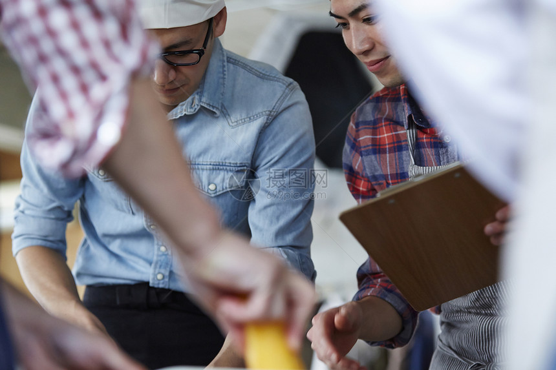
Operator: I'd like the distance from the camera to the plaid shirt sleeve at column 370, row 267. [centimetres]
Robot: 170.8 centimetres
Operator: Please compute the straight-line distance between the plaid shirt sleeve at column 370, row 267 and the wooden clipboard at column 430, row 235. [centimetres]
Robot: 33.0 centimetres
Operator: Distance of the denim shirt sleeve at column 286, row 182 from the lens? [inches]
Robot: 66.4 inches
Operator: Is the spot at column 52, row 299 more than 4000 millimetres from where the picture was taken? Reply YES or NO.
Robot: NO
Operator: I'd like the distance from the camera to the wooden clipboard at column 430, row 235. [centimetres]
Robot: 139.4 centimetres
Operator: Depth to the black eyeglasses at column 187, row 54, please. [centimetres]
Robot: 166.1 centimetres
